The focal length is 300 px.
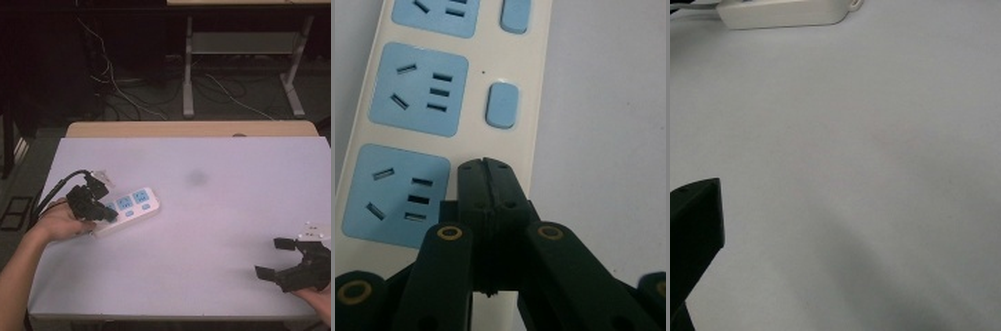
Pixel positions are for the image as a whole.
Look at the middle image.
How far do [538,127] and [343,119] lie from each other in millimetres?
95

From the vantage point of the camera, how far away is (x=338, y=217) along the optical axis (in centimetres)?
9.9

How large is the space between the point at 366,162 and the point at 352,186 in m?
0.01

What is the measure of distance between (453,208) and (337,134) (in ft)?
0.27

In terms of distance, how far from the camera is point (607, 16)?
0.17 metres

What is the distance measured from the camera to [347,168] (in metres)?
0.10

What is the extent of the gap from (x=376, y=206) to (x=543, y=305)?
2.58 inches

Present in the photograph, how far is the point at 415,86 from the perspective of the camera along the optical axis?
0.371 ft

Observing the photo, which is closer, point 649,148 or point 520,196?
point 520,196

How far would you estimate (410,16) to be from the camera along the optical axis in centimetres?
11.7

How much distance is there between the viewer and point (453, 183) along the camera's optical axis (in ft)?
0.36

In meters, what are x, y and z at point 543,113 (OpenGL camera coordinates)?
(0.021, 0.026, -0.157)

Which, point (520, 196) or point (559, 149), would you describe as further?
point (559, 149)

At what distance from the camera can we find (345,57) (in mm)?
137

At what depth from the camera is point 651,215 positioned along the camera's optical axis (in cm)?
16.1

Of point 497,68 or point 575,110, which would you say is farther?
point 575,110

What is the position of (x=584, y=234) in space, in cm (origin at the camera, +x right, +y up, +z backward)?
(3.9, -3.3, -15.1)
